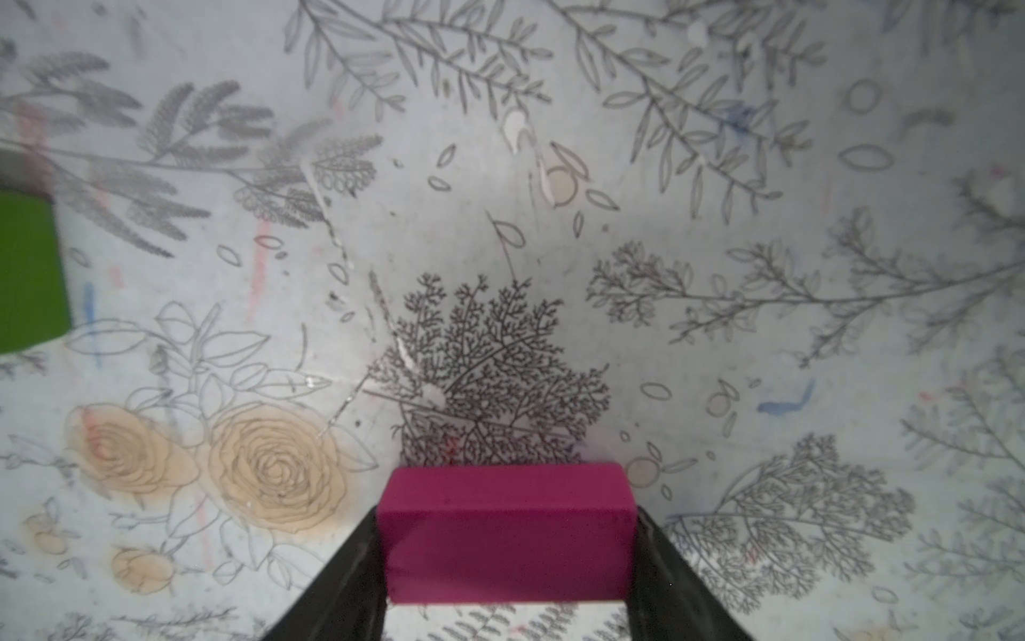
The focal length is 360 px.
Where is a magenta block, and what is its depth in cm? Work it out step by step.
Location: (503, 532)
Endpoints: (381, 537), (634, 530)
Span in the image = √((634 − 381)² + (537 − 530)²) = 253 px
Actual span ≈ 5.8 cm
Depth = focal length × actual span ÷ span in the image = 360 × 5.8 ÷ 253 = 8.3 cm
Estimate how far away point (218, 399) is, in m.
0.091
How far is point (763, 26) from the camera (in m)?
0.068
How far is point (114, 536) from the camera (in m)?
0.104
